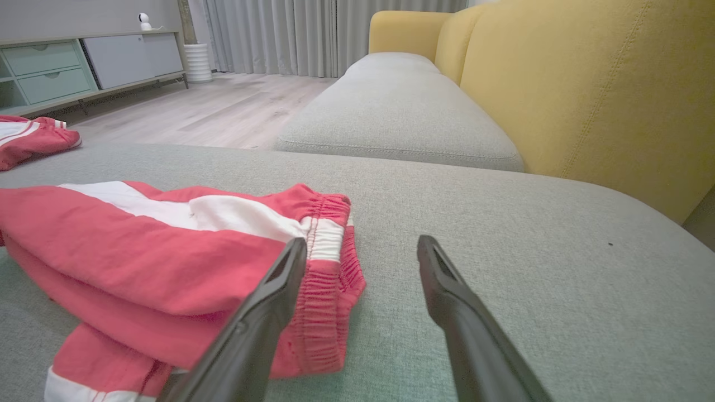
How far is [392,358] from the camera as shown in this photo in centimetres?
15.8

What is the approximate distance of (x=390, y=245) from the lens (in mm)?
230

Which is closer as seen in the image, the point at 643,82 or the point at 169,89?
the point at 643,82

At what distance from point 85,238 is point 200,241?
3.22 inches

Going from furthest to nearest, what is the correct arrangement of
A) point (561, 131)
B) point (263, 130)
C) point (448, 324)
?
point (263, 130)
point (561, 131)
point (448, 324)

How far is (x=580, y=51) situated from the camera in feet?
1.539

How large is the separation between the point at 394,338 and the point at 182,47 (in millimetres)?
3374

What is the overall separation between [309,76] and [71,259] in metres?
3.855

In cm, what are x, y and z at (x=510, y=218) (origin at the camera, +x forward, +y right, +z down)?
(27.6, 15.4, -0.5)

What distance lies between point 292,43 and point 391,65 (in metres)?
2.448

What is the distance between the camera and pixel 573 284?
0.206m

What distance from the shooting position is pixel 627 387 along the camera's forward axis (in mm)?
147

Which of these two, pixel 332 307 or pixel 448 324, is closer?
pixel 448 324

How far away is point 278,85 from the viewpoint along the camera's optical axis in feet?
9.680

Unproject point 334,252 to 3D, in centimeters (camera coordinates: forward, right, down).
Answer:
(15.2, -1.3, 1.6)

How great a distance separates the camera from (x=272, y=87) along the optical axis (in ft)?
9.289

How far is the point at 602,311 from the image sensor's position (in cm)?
18.7

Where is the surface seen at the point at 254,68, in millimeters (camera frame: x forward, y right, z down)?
(3548, -1351, -2018)

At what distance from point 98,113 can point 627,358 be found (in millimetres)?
2852

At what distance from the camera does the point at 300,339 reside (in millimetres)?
128

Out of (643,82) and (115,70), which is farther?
(115,70)

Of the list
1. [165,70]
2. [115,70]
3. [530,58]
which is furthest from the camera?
[165,70]

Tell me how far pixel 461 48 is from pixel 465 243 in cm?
158.1
